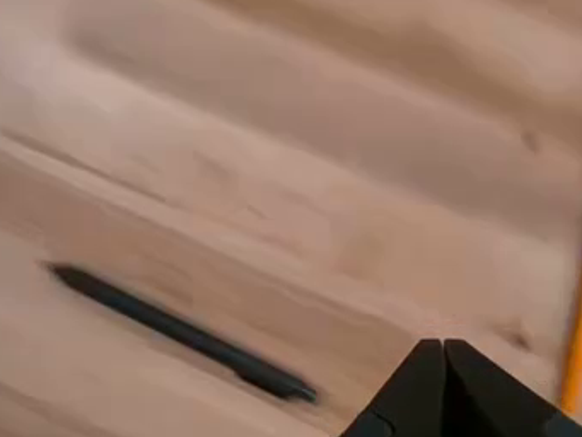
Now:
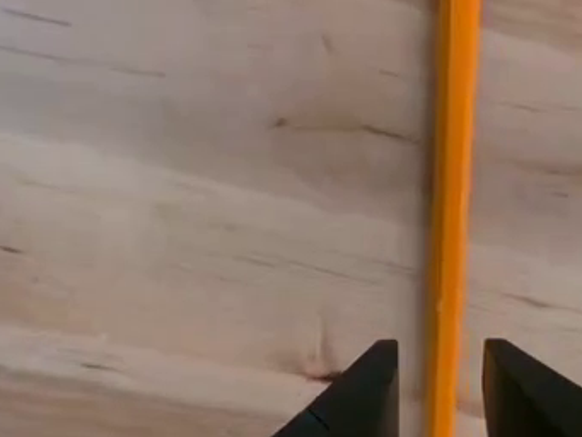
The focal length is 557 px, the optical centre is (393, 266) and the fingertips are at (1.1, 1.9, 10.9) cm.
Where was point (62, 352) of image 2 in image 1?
[382, 302]
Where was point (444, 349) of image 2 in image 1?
out of view
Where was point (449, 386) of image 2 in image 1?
out of view
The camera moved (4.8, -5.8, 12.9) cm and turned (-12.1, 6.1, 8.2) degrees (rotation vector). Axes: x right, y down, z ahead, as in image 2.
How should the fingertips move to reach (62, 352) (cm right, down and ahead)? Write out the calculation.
Same point in image 1: (382, 302)
Lens distortion: small
Without the rotation = (382, 302) rotated by (12.1, -6.1, -8.2) degrees = (319, 189)
Parallax in x = 319 - 62 = 257 px
Pixels from centre = 319 - 393 = -74 px
Depth = (focal length × move right - pixels from centre × move ahead) / parallax = (557 × 4.8 - (-74) × 12.9) / 257 = (2673.6 - (-954.6)) / 257 = 3628.2 / 257 = 14.1 cm
Right of the camera = (x - centre x) × depth / focal length = (62 - 393) × 14.1 / 557 = -8.4 cm
Down from the camera = (y - centre y) × depth / focal length = (352 - 266) × 14.1 / 557 = 2.2 cm
Offset = (right, down, depth) - fingertips = (-8.4, 2.2, 14.1) - (1.1, 1.9, 10.9) = (-9.5, 0.3, 3.2) cm
Is that point where the fingertips would close? no
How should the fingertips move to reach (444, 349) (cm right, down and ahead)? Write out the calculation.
Same point in image 1: out of view, so can't triangulate
Depth ≈ 14.1 cm
Right of the camera = (x - centre x) × depth / focal length = (444 - 393) × 14.1 / 557 = 1.3 cm
Down from the camera = (y - centre y) × depth / focal length = (349 - 266) × 14.1 / 557 = 2.1 cm
Offset = (right, down, depth) - fingertips = (1.3, 2.1, 14.1) - (1.1, 1.9, 10.9) = (0.2, 0.2, 3.2) cm
Is that point where the fingertips would close? no
